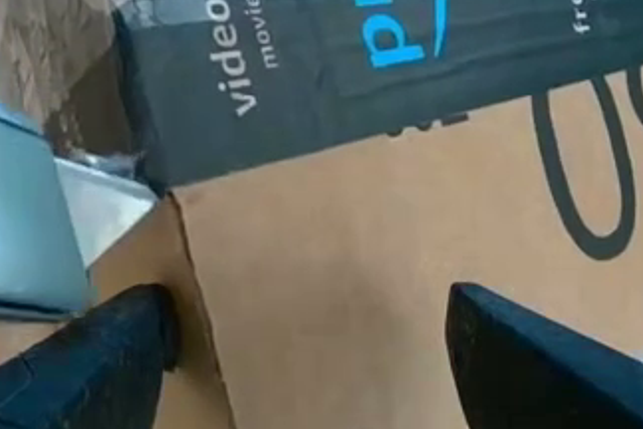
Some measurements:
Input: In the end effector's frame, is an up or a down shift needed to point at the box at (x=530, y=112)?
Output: Up.
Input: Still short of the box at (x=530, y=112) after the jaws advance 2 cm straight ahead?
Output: Yep.
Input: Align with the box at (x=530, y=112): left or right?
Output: Right.
